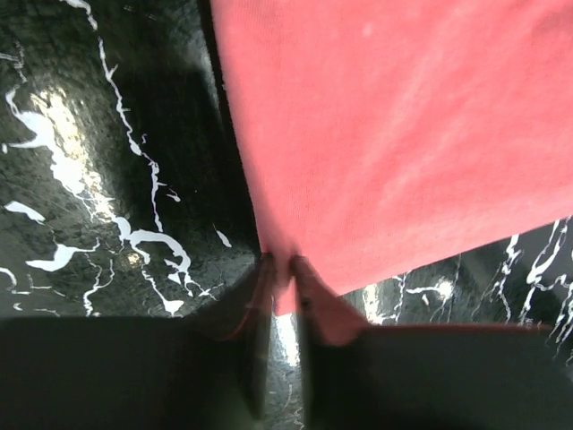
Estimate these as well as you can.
The cloth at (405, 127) is how far from the camera (centimetres)? Answer in JSON. -> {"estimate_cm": 13.7}
Tell me whether the cloth is left or right of the end effector. Answer in JSON. -> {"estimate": "right"}
